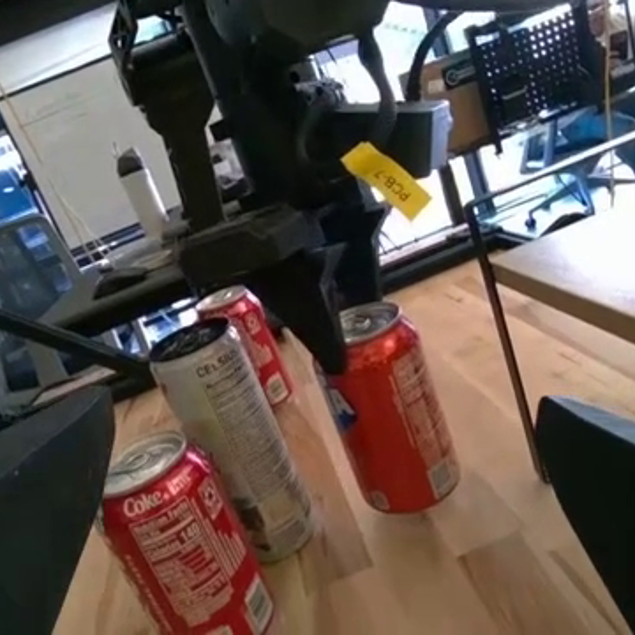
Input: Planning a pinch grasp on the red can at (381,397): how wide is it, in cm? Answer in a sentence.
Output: For the red can at (381,397), the width is 6.0 centimetres.
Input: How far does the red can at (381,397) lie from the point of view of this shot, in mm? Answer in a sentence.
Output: Looking through the camera, the red can at (381,397) is about 325 millimetres away.
